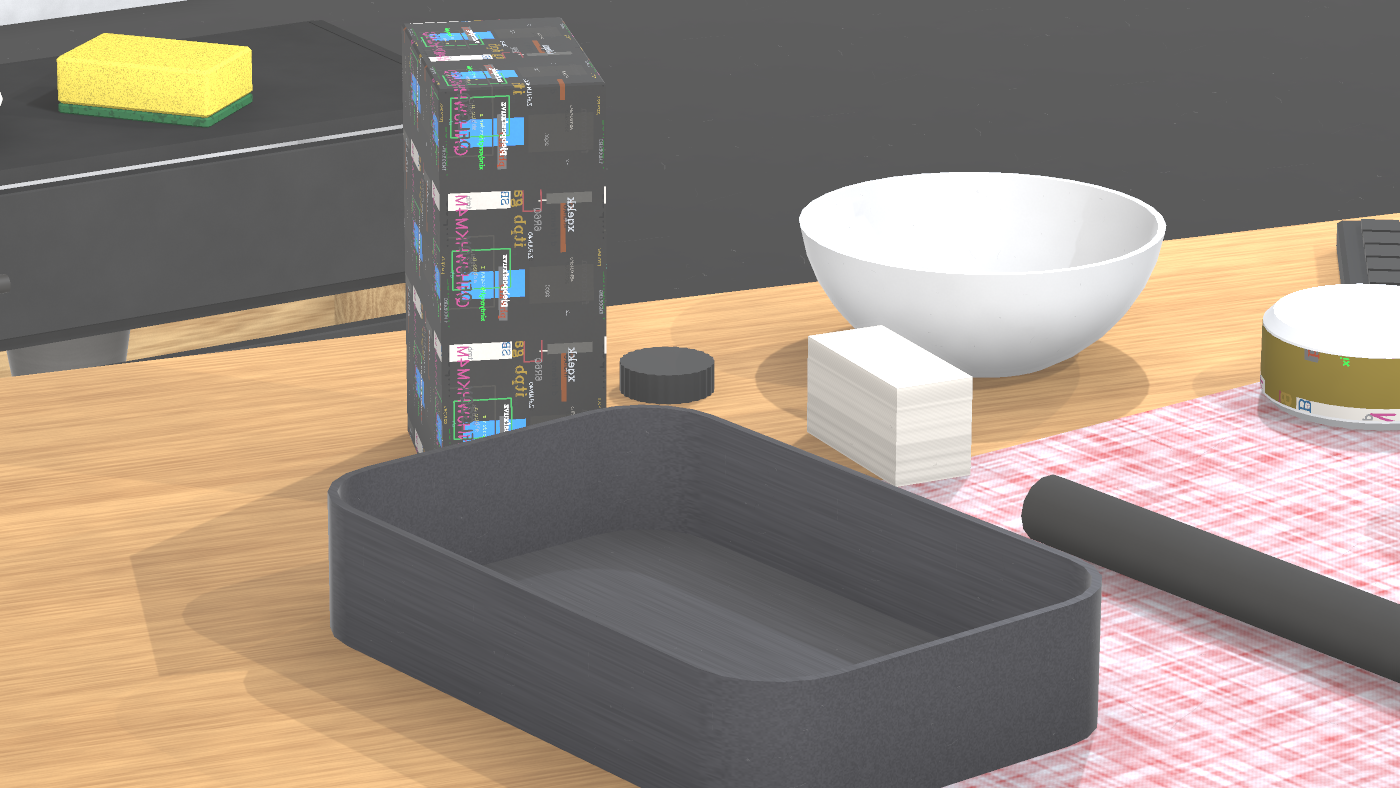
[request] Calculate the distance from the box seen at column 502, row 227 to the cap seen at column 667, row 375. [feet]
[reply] 0.6 feet
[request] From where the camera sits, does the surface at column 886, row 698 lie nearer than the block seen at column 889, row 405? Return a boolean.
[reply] true
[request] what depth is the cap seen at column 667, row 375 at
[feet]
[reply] 6.5 feet
